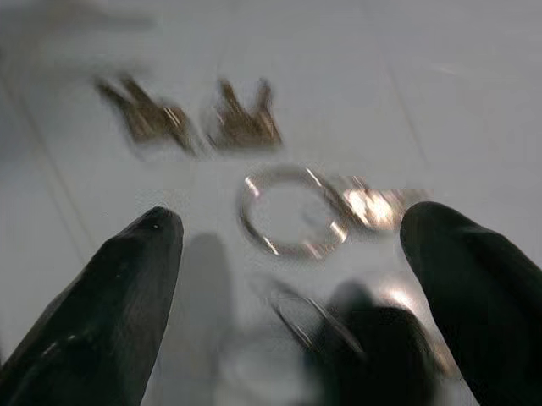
Operator: Give me the direct distance from point column 497, row 241 to point column 179, row 238.
a. 13.8 cm
b. 8.3 cm
c. 23.1 cm
Robot: b
Operator: Camera-to-point column 280, row 203 range?
a. 14.4 cm
b. 8.5 cm
Robot: a
Operator: Estimate how far from the lens point column 24, row 292 is.
a. 10.9 cm
b. 5.4 cm
Robot: a
Operator: Work out how far point column 280, row 203 is from point column 24, row 292.
a. 9.3 cm
b. 32.7 cm
c. 4.9 cm
d. 17.4 cm
Robot: a
Operator: I want the one farther from the camera, point column 497, row 241 or point column 179, row 238.
a. point column 179, row 238
b. point column 497, row 241
Robot: a
Operator: what is distance between point column 272, row 300 and point column 142, row 220
a. 5.2 cm
b. 2.8 cm
Robot: a
Operator: Point column 142, row 220 is how far from the camera?
a. 8.9 cm
b. 14.5 cm
Robot: a
Operator: So is point column 272, row 300 further from the camera than 23 cm, would you say?
a. No
b. Yes
Robot: a
